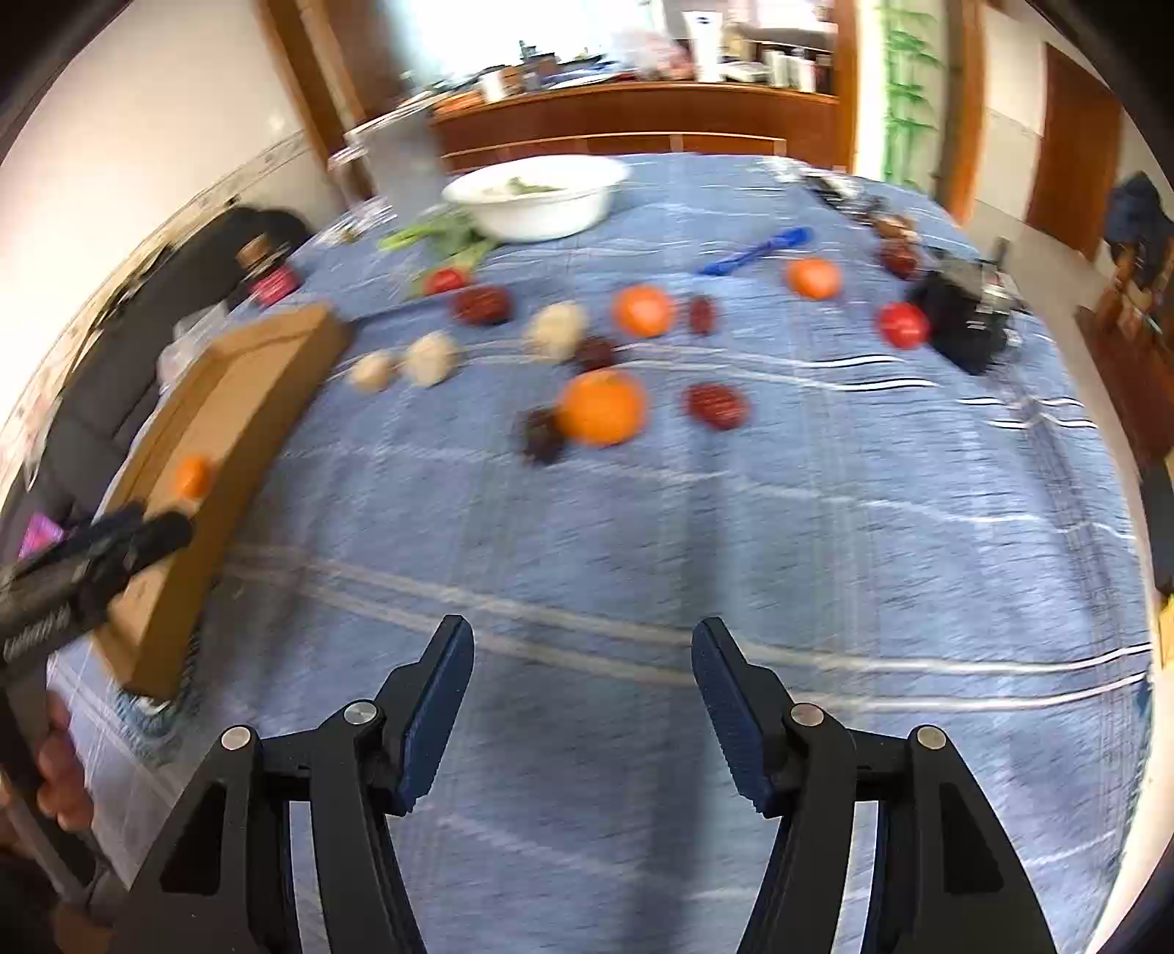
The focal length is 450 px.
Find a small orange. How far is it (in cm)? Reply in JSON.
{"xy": [601, 405], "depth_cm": 18.9}
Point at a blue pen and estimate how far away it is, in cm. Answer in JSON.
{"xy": [797, 236], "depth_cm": 28.3}
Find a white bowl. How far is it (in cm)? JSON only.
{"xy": [507, 227], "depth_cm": 31.3}
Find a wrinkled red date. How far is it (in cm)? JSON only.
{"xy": [478, 303], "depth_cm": 26.2}
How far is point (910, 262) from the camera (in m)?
0.233
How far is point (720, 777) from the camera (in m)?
0.125
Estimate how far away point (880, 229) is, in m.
0.278
